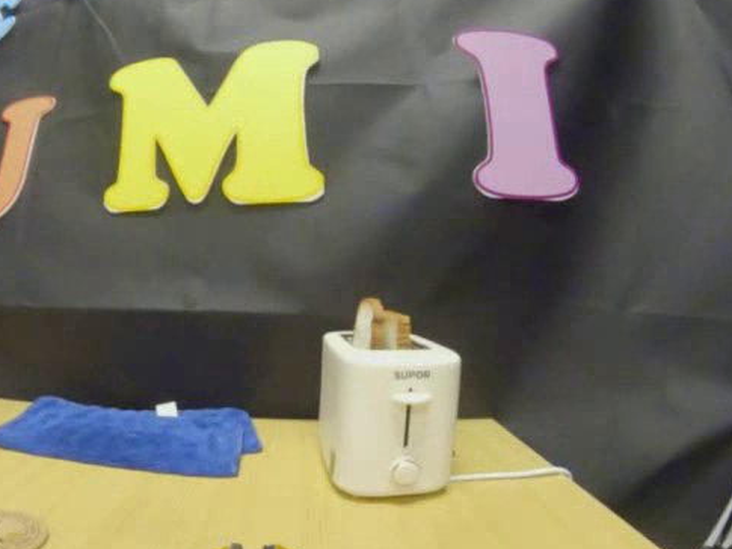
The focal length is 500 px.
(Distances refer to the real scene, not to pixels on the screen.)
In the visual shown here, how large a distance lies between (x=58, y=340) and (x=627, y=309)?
0.954m

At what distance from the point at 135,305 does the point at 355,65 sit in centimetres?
57.2

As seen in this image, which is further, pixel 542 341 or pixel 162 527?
pixel 542 341

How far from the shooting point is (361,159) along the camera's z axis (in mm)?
735

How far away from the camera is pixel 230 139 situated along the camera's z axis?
75.9cm

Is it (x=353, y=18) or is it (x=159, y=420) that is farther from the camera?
(x=353, y=18)

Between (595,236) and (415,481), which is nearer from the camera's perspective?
(415,481)

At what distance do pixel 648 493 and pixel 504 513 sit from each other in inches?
17.38

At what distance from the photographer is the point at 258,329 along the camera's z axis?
0.742 m

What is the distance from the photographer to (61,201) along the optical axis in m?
0.776

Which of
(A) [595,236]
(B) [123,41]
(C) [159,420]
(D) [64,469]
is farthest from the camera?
(B) [123,41]

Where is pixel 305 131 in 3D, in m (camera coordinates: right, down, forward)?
(-0.081, -0.255, 0.747)

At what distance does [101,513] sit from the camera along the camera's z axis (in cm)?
35.5

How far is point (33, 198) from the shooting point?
779 mm

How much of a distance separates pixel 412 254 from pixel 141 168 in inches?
18.63

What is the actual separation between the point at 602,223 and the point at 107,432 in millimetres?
784

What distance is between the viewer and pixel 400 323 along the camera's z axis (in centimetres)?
57.0

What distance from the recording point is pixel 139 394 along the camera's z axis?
29.59 inches

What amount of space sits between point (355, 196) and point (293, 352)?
0.281 meters

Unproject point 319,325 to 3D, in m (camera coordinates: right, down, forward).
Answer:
(-0.068, 0.084, 0.737)

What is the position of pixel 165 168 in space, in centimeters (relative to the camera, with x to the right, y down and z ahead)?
(-31.9, -21.5, 77.1)

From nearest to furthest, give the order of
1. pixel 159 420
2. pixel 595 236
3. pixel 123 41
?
1. pixel 159 420
2. pixel 595 236
3. pixel 123 41

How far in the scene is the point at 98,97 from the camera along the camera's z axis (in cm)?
79.4
